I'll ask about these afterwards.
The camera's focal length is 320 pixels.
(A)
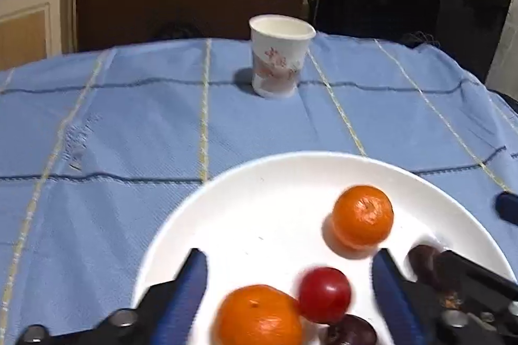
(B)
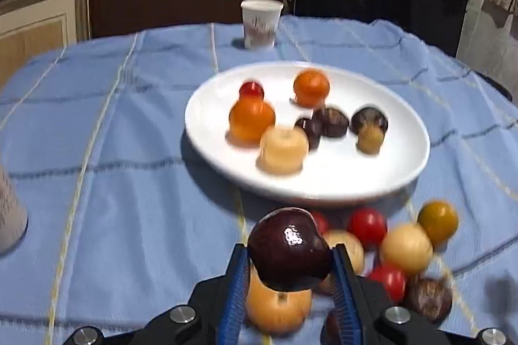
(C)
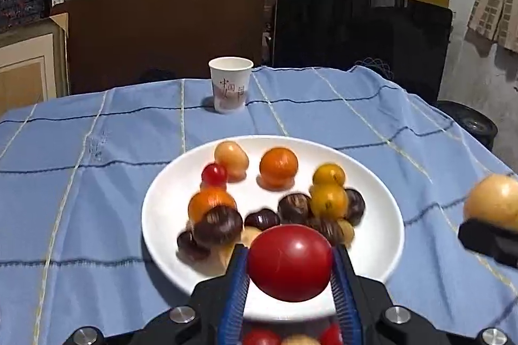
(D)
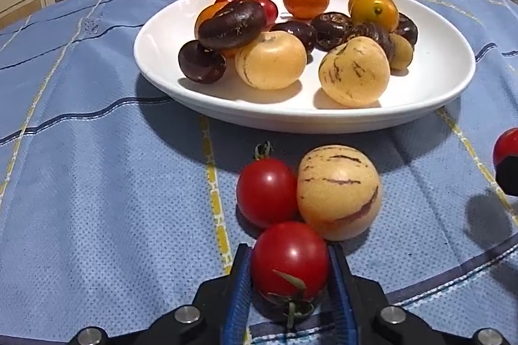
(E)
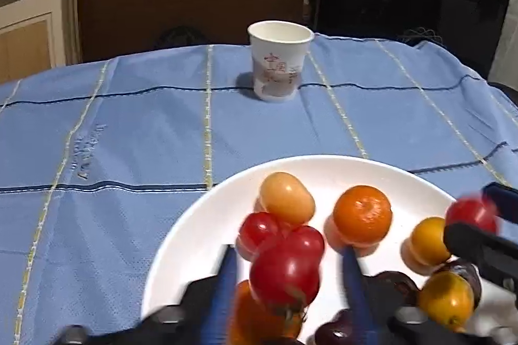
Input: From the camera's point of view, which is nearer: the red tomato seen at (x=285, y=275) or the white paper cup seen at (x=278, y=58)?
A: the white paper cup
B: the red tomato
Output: B
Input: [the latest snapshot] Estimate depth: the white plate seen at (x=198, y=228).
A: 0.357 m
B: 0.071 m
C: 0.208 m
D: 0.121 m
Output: C
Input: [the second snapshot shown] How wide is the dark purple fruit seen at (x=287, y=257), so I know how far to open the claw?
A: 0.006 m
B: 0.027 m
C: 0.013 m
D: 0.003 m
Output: B
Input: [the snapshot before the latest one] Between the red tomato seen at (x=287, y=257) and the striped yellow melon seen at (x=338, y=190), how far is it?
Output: 0.033 m
